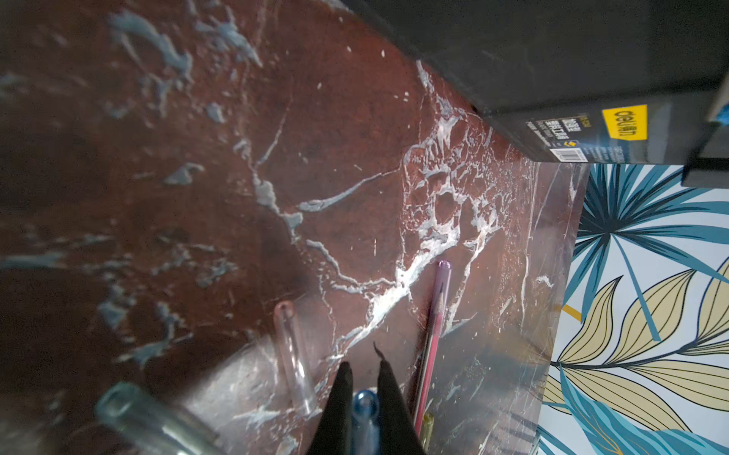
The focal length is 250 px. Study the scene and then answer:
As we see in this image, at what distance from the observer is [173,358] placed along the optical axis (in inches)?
3.11

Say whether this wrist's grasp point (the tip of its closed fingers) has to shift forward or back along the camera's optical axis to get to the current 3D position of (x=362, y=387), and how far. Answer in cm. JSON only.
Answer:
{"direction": "forward", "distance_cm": 4.7}

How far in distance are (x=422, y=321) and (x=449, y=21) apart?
153mm

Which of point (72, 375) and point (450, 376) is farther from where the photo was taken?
point (450, 376)

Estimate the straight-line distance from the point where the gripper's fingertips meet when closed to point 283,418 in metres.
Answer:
0.046

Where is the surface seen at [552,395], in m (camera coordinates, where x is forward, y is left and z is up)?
(0.587, -0.435, -0.364)

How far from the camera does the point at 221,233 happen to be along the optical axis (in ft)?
0.272

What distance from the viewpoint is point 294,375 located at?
0.360ft

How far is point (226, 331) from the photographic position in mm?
89

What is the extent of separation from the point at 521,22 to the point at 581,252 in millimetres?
645

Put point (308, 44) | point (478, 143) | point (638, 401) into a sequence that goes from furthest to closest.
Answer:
1. point (638, 401)
2. point (478, 143)
3. point (308, 44)

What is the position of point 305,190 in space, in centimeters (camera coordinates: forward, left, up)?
(10.1, 2.3, 1.3)

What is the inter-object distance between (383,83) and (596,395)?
74.4cm

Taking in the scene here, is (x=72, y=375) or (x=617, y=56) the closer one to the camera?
(x=72, y=375)

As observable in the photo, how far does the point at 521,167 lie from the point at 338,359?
24.2 centimetres

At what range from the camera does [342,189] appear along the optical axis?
0.112 metres

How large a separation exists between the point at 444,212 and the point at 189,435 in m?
0.159

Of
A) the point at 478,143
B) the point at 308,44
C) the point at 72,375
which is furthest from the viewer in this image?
the point at 478,143

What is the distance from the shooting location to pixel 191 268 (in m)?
0.079

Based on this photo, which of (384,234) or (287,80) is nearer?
(287,80)

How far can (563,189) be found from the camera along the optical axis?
38.7cm

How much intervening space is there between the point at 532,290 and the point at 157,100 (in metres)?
0.421

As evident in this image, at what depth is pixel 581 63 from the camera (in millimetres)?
103

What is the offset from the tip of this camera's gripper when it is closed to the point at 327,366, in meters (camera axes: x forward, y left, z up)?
(0.027, 0.018, -0.012)

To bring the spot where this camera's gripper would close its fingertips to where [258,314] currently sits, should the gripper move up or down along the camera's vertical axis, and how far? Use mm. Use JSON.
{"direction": "up", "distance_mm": 20}

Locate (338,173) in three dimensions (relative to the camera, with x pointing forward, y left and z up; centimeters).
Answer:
(11.0, 1.1, 2.2)

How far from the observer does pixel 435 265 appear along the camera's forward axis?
6.83 inches
